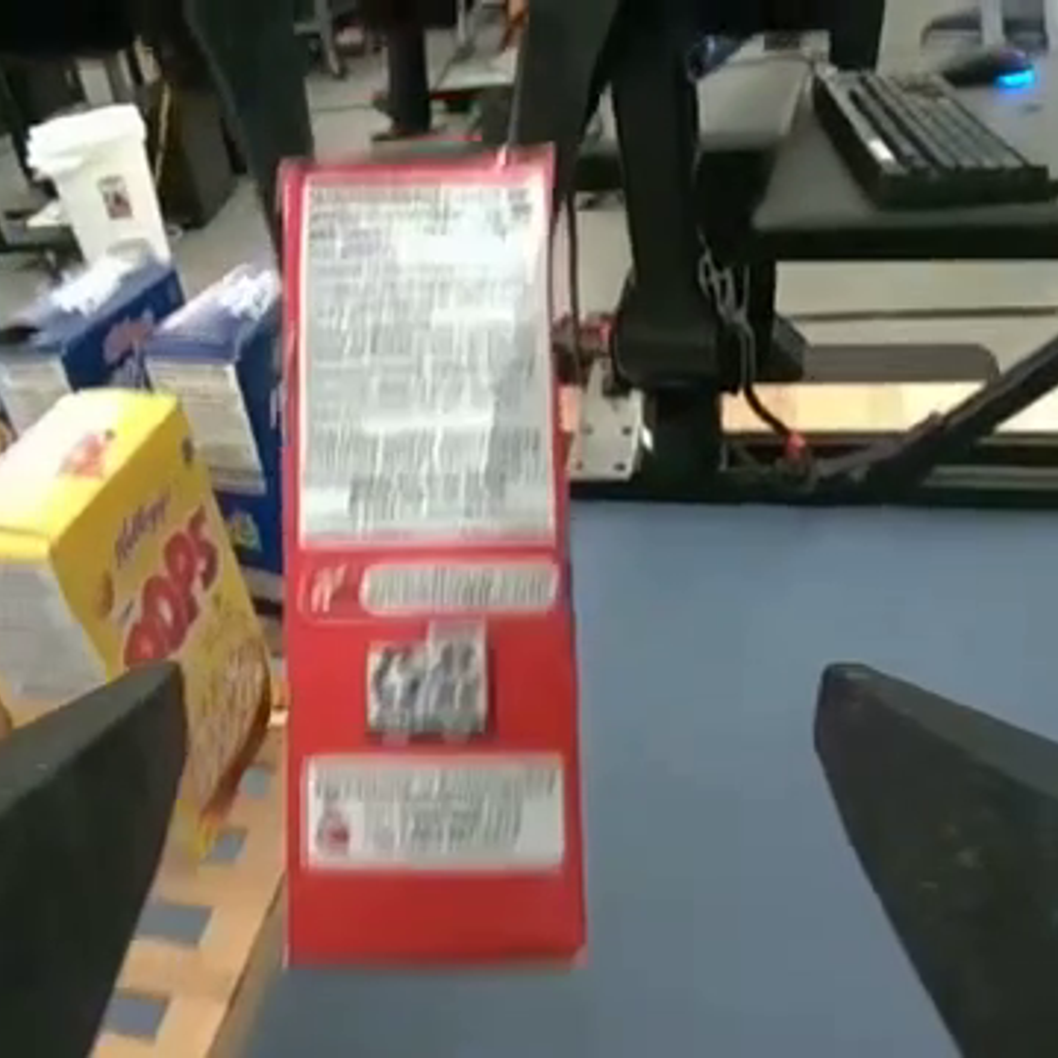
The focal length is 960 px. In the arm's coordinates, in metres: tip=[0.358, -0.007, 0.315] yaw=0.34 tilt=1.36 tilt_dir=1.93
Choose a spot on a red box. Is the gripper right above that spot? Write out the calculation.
Red box: pixel (433, 753)
Spot straight below the gripper: (526, 889)
Error right in the image ~ -0.011 m
Error up in the image ~ 0.011 m
Image right, in the arm's axes = (cos(yaw), sin(yaw)) = (cos(0.34), sin(0.34)) = (0.943, 0.333)
Image up, in the arm's axes = (-sin(yaw), cos(yaw)) = (-0.333, 0.943)
Move = error right * image right + error up * image up = -0.011 * (0.943, 0.333) + 0.011 * (-0.333, 0.943) = (-0.014, 0.007) m
New position = tip + move = (0.358, -0.007) + (-0.014, 0.007) = (0.344, 0.000) m
Length of the move = sqrt((-0.014)**2 + 0.007**2) = 0.016 m
Lined up (within 0.02 m)? 0.016 < 0.02, so yes
